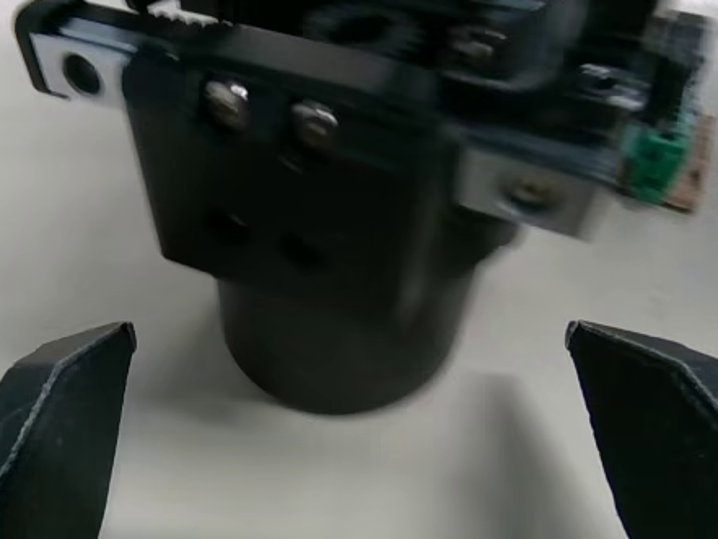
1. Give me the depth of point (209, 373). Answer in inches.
roughly 4.4 inches
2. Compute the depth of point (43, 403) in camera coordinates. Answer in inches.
roughly 2.6 inches
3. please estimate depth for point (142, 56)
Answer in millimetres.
roughly 69 millimetres
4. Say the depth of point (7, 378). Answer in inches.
roughly 2.7 inches
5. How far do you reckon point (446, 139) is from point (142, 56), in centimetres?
roughly 3.4 centimetres
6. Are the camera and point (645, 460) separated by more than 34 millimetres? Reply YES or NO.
YES
